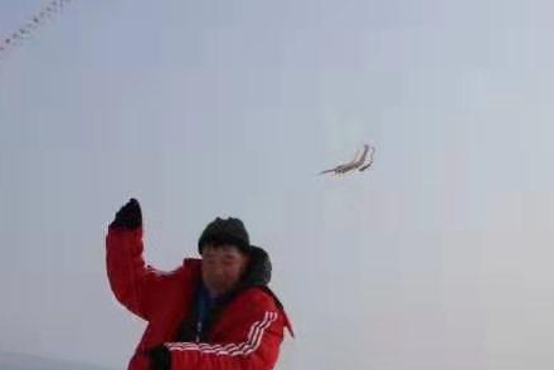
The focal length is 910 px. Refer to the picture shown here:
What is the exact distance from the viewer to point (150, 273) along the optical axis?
3.94m

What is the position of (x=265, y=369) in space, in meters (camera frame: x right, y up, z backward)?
(-0.05, -0.73, -3.57)

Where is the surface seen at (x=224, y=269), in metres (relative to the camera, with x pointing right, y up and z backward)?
(-0.22, -0.36, -3.81)

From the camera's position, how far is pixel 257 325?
3594 millimetres

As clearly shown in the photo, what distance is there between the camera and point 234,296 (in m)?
3.78

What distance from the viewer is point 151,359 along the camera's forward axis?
3220 mm

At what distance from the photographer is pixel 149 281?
155 inches

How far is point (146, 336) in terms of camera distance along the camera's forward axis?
12.4 ft

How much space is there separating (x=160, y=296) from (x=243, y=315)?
435 millimetres

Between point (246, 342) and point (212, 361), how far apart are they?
0.24 m

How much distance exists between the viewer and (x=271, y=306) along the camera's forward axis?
3.73 meters

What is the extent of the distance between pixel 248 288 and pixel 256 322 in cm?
21

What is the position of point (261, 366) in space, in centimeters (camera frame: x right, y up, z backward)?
(-6, -71, -353)

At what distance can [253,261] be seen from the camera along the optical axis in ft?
12.8

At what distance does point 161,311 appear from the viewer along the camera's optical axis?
3.78m

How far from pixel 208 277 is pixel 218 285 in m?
0.05

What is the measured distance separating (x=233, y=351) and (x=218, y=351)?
0.08 m
